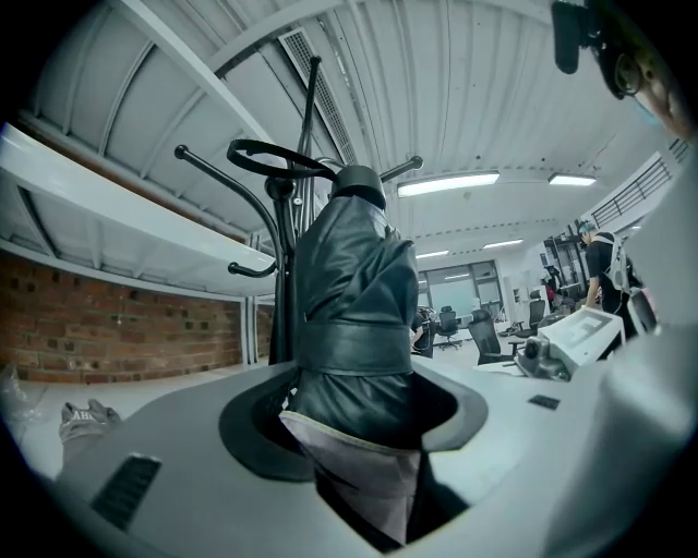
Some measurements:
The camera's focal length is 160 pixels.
Question: At which pixel can you see a folded black fabric umbrella, and how far away, in metres? Answer 'None' if you can't see it.
Answer: [349, 295], 0.078 m

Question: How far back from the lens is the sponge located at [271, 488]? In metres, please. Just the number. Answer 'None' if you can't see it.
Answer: None

